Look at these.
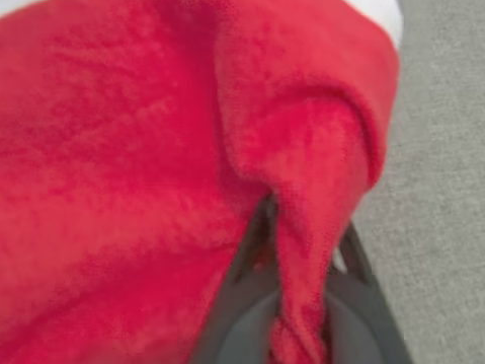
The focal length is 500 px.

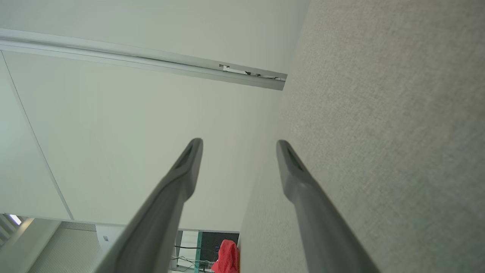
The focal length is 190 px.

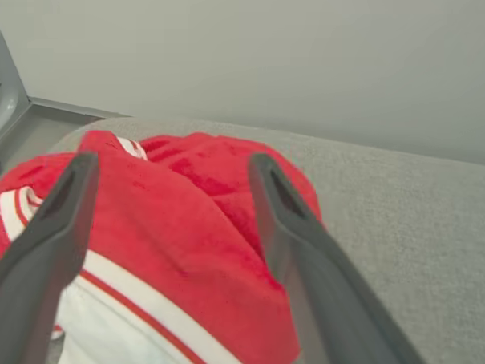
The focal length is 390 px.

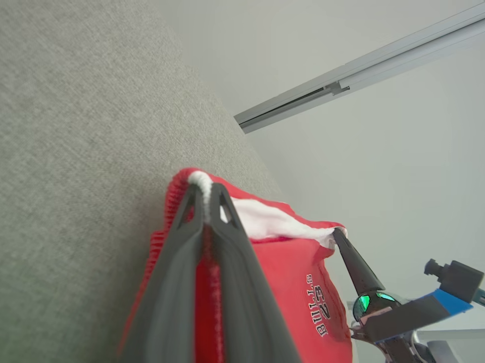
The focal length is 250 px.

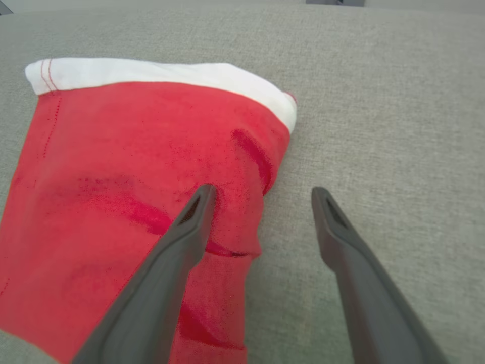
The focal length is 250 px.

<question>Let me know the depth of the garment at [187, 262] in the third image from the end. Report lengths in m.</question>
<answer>Approximately 0.164m.</answer>
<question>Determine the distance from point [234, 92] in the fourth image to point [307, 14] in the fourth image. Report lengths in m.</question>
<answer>About 0.210m.</answer>
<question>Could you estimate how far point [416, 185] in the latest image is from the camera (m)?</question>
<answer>Looks like 0.124m.</answer>
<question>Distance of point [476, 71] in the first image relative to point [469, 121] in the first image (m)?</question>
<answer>The distance is about 0.028m.</answer>
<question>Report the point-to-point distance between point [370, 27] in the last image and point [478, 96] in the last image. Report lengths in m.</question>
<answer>They're about 0.098m apart.</answer>
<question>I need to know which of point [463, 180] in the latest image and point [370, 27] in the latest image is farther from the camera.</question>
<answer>Point [370, 27] in the latest image sits farther back.</answer>
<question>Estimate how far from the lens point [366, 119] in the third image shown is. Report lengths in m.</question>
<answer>That's 0.617m.</answer>
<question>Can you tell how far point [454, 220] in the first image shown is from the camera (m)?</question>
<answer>Approximately 0.163m.</answer>
